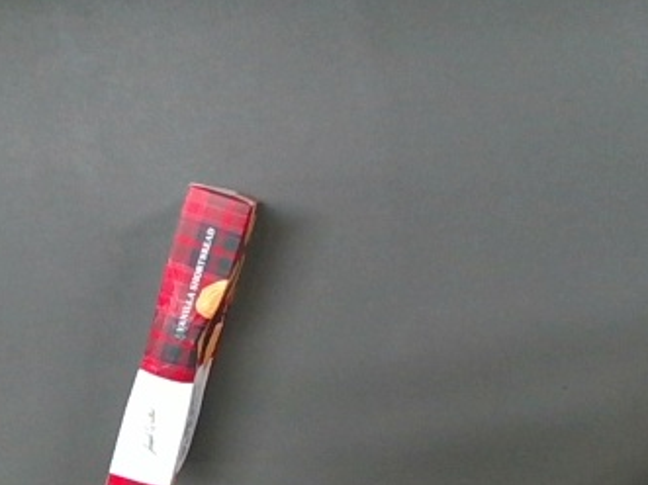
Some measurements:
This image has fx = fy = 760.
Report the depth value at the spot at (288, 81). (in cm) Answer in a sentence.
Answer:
From the lens, the spot at (288, 81) is about 54.3 centimeters away.
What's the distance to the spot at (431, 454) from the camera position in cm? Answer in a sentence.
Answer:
The camera sees the spot at (431, 454) at a depth of 56.5 centimeters.
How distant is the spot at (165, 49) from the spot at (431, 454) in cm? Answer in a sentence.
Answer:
The straight-line distance between the spot at (431, 454) and the spot at (165, 49) is 35.1 centimeters.
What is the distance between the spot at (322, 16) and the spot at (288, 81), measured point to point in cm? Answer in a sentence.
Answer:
Measured in 3D, the distance from the spot at (322, 16) to the spot at (288, 81) is 4.8 centimeters.
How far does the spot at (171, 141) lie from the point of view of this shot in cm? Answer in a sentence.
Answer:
Relative to the camera, the spot at (171, 141) sits at a depth of 54.1 centimeters.
